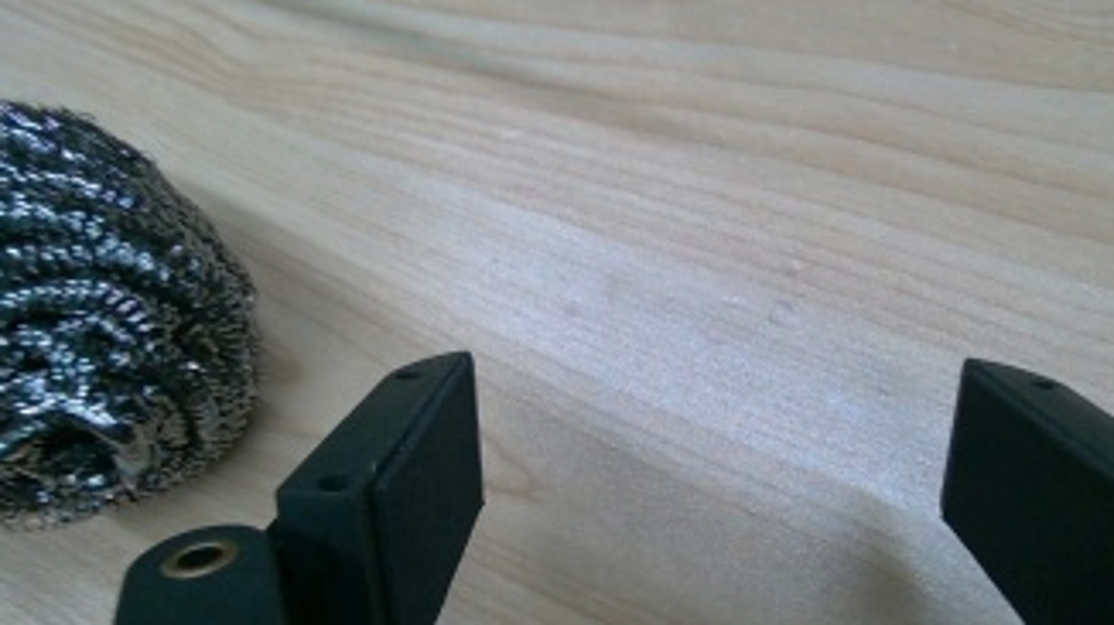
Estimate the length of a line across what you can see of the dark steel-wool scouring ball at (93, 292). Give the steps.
Actual size: about 5.6 cm
Edge pixels: (93, 124), (93, 510)
Size in pixels = 510 - 124 = 386 px
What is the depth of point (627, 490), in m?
0.118
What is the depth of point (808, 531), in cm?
11.4
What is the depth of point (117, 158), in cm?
10.7
